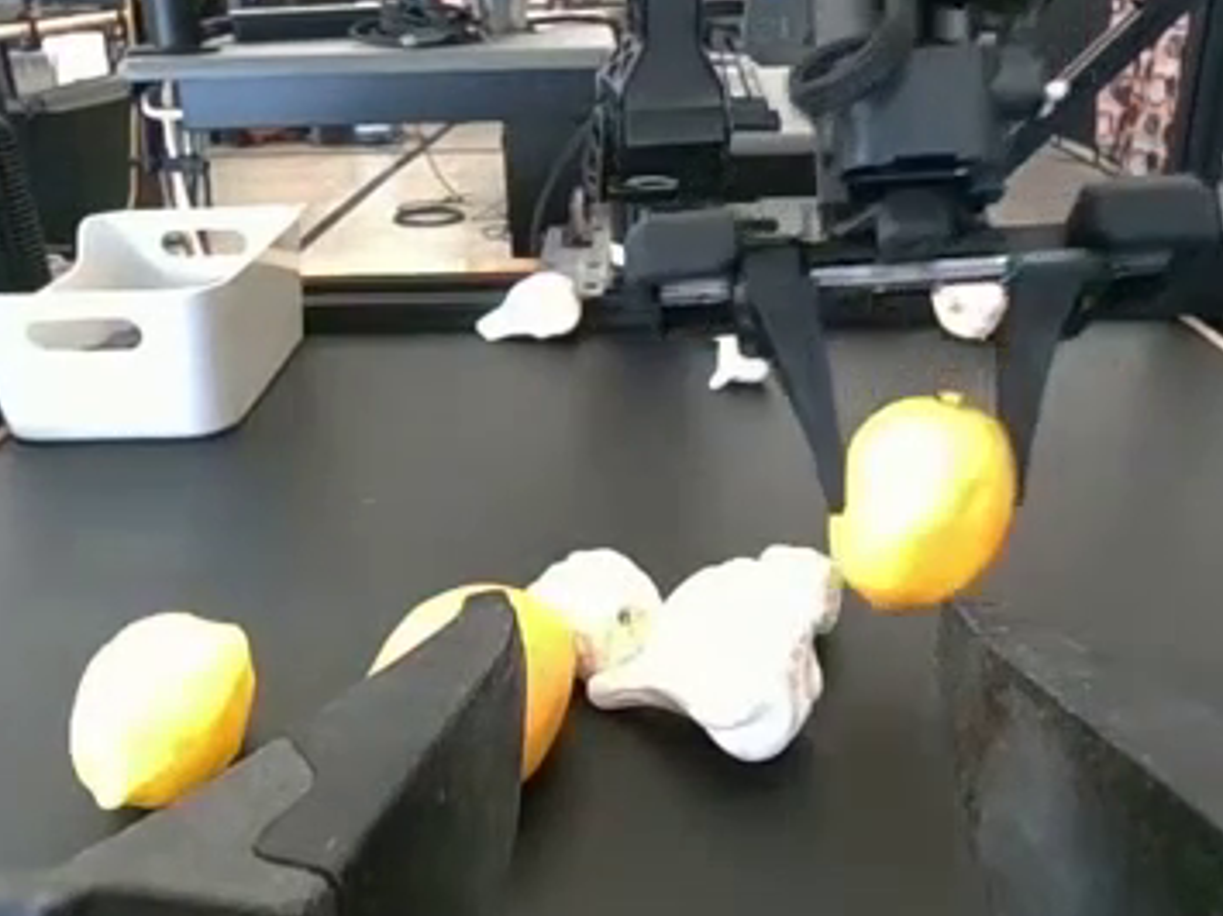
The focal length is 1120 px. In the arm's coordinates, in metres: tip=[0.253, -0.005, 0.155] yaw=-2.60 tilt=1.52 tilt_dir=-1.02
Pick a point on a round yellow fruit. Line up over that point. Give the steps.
Round yellow fruit: at (549, 645)
Spot straight below the gripper: below the image
Offset right in the image ≈ -0.039 m
Offset up in the image ≈ 0.202 m
Image right, in the arm's axes = (cos(yaw), sin(yaw)) = (cos(-2.60), sin(-2.60)) = (-0.857, -0.516)
Image up, in the arm's axes = (-sin(yaw), cos(yaw)) = (0.516, -0.857)
Move = offset right × image right + offset up × image up = -0.039 × (-0.857, -0.516) + 0.202 × (0.516, -0.857) = (0.138, -0.153) m
Target = tip + move = (0.253, -0.005) + (0.138, -0.153) = (0.391, -0.158) m
Distance to move = √(0.138² + (-0.153)²) = 0.206 m
Lined up before moving (within 0.02 m)? 0.206 ≥ 0.02, so no
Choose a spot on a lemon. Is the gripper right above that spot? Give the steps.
Lemon: at (918, 535)
Spot straight below the gripper: below the image
Offset right in the image ≈ 0.072 m
Offset up in the image ≈ 0.204 m
Image right, in the arm's axes = (cos(yaw), sin(yaw)) = (cos(-2.60), sin(-2.60)) = (-0.857, -0.516)
Image up, in the arm's axes = (-sin(yaw), cos(yaw)) = (0.516, -0.857)
Move = offset right × image right + offset up × image up = 0.072 × (-0.857, -0.516) + 0.204 × (0.516, -0.857) = (0.044, -0.212) m
Target = tip + move = (0.253, -0.005) + (0.044, -0.212) = (0.297, -0.217) m
Distance to move = √(0.044² + (-0.212)²) = 0.217 m
Lined up (within 0.02 m)? 0.217 ≥ 0.02, so no
